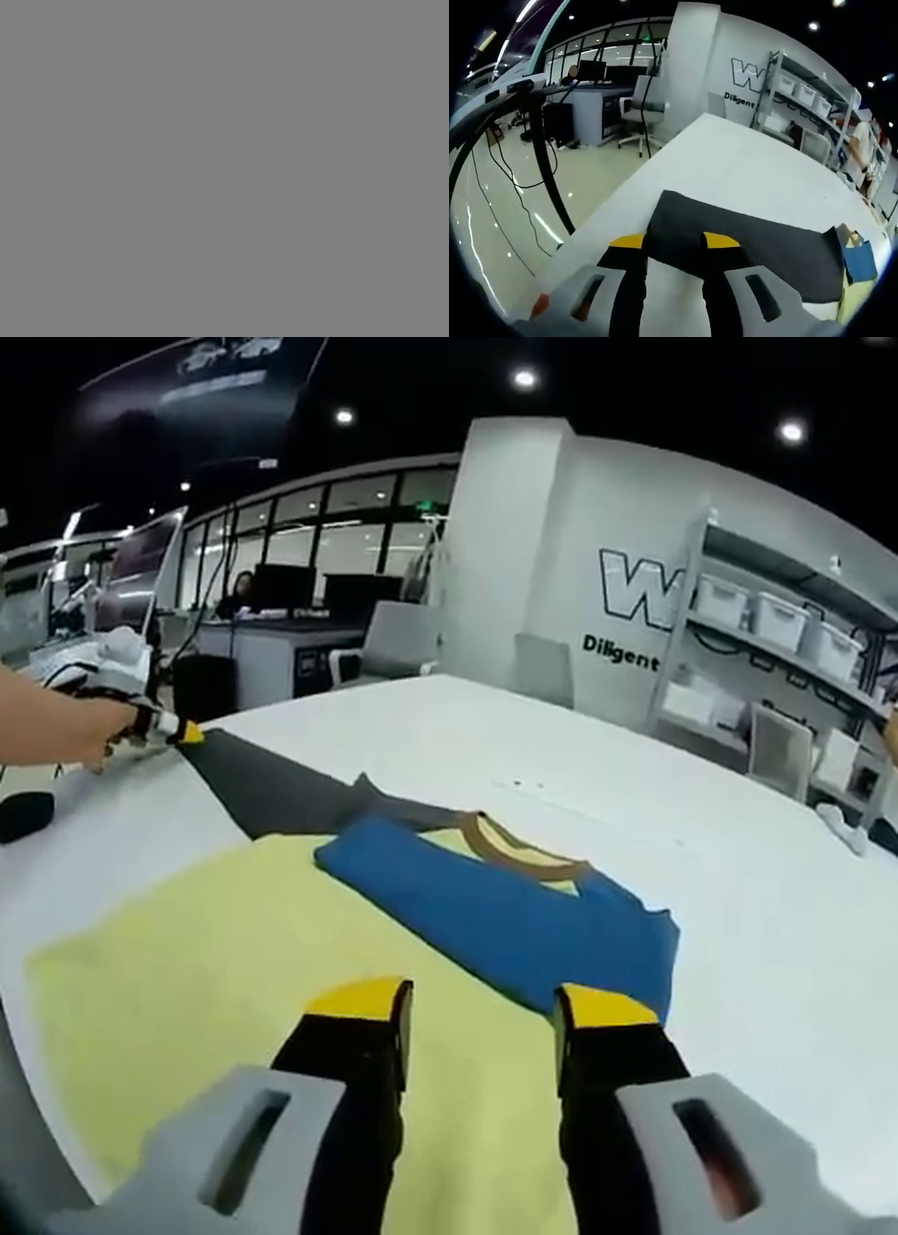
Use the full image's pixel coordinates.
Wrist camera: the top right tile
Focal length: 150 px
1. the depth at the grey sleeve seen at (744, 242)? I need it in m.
About 0.138 meters.
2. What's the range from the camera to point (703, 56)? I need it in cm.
About 166.8 centimeters.
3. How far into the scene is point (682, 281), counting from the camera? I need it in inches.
About 3.9 inches.
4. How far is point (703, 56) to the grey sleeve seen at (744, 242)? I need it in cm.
About 229.5 centimeters.
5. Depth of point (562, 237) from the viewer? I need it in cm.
About 68.2 centimeters.
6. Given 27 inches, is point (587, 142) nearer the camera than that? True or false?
False.
